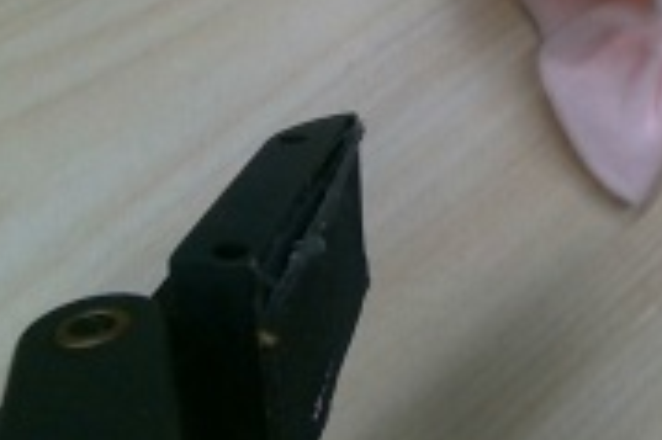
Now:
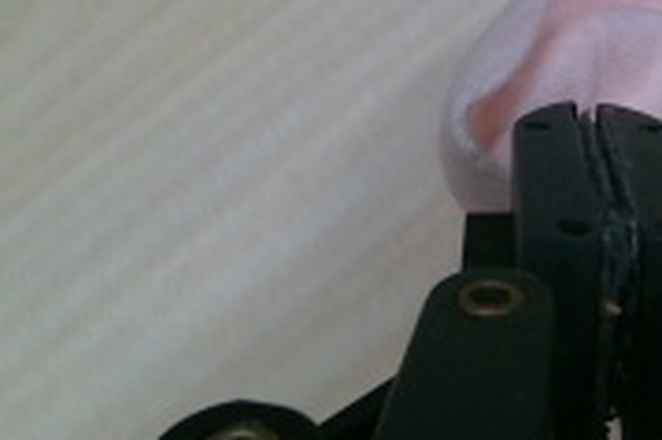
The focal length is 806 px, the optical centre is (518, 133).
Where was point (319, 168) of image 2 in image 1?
out of view
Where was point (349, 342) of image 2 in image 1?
out of view
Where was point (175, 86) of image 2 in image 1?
out of view
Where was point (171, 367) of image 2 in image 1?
out of view
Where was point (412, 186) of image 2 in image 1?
out of view
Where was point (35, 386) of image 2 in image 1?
out of view
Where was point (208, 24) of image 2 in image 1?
out of view
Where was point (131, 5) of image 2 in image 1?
out of view
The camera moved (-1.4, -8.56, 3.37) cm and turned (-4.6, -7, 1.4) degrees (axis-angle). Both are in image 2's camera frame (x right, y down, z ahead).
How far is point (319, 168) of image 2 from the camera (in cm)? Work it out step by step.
Same point in image 1: out of view, so can't triangulate
Estimated depth ≈ 15.3 cm
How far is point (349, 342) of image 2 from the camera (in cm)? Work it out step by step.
Same point in image 1: out of view, so can't triangulate
Estimated depth ≈ 14.2 cm
